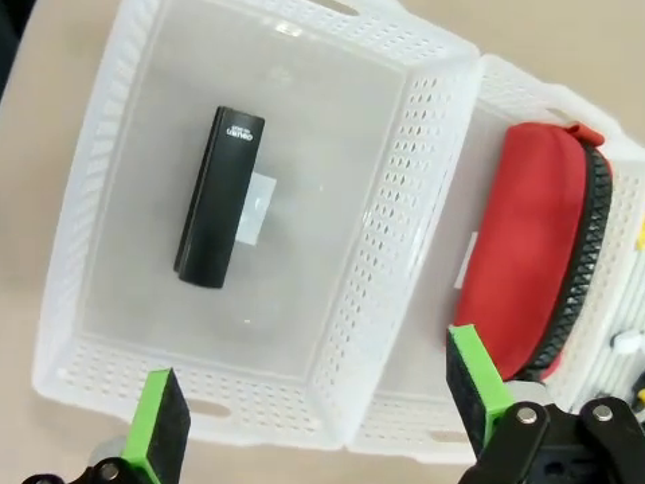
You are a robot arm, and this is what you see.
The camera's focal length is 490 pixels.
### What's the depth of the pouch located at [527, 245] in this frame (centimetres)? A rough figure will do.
34 cm

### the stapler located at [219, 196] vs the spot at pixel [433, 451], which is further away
The spot at pixel [433, 451]

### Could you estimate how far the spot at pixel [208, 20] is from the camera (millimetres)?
300 mm

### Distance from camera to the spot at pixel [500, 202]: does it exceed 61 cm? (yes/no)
No

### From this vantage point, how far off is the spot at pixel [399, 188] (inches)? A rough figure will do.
13 in

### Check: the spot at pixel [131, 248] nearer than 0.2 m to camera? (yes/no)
No

